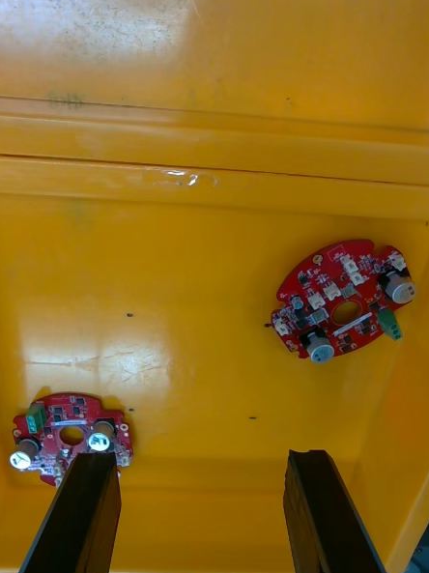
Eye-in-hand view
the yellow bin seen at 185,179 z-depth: 156 mm
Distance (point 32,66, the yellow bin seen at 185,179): 113 mm
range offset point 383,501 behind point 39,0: 113 mm
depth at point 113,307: 253 mm
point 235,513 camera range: 326 mm
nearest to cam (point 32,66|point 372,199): point 372,199
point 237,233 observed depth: 233 mm
